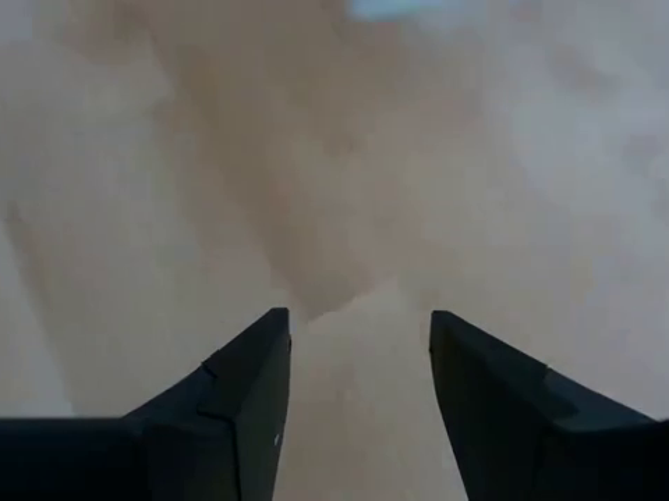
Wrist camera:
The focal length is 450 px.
- Please verify whether the lens is less than 53 cm from the spot at (650, 212). Format: JSON
- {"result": true}
- Please verify whether the lens is less than 37 cm from the spot at (609, 305). Format: JSON
- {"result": true}
- Please verify whether the lens is less than 30 cm from the spot at (49, 270). Format: JSON
- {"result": true}
- Please verify whether the lens is less than 14 cm from the spot at (590, 279). Format: JSON
- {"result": false}
- Please verify whether the lens is less than 38 cm from the spot at (347, 256). Format: JSON
- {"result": true}
- Please verify whether the lens is less than 40 cm from the spot at (358, 231). Format: JSON
- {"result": true}
- From where this photo was taken, how far away is the spot at (488, 28) (centimetres)? No need to be exact. Format: JSON
- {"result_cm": 25}
- How much distance lies between the spot at (358, 231) and the spot at (609, 305), point to point (centimetres)? No need to be exact. Format: JSON
- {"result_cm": 11}
